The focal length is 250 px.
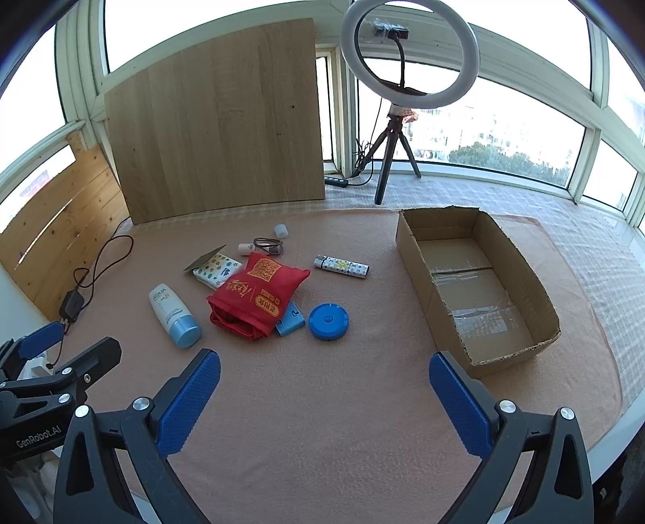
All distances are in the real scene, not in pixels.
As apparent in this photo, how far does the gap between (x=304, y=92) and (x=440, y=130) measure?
389 mm

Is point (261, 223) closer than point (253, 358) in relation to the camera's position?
No

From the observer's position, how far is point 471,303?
31.4 centimetres

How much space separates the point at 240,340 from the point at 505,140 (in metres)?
0.85

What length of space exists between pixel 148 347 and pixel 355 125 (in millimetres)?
613

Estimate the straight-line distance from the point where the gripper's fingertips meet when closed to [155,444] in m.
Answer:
0.10

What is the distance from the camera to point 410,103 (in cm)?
36.3

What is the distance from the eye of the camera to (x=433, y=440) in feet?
0.68

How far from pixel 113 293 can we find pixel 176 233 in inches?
7.91

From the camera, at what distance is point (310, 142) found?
0.45 meters

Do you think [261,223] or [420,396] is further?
[261,223]

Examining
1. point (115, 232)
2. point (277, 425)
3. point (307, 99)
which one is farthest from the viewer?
point (115, 232)

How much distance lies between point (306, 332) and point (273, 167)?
0.36 metres

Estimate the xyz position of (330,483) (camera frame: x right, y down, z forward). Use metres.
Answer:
(0.007, 0.204, 0.189)

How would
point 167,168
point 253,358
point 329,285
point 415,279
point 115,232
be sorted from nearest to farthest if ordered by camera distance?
point 253,358
point 415,279
point 329,285
point 167,168
point 115,232

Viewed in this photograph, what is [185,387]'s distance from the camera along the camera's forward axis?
0.243 feet

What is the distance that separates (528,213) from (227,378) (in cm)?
75.7

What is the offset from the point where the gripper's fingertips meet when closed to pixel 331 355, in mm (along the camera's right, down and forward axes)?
(9, 53, 160)

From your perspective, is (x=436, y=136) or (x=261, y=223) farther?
(x=436, y=136)

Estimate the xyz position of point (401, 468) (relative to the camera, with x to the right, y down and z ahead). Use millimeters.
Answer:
(80, 192, 192)

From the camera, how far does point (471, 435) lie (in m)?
0.06

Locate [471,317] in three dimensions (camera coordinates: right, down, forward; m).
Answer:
(0.204, 0.051, 0.299)

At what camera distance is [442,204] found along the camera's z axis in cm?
49.8

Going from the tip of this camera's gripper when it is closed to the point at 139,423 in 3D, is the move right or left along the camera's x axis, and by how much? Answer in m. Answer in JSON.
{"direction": "left", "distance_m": 0.058}

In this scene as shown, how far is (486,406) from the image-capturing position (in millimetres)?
61

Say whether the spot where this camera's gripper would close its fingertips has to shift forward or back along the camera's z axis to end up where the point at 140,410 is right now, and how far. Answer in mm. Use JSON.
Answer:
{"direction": "back", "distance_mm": 72}

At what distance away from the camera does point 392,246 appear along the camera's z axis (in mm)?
409
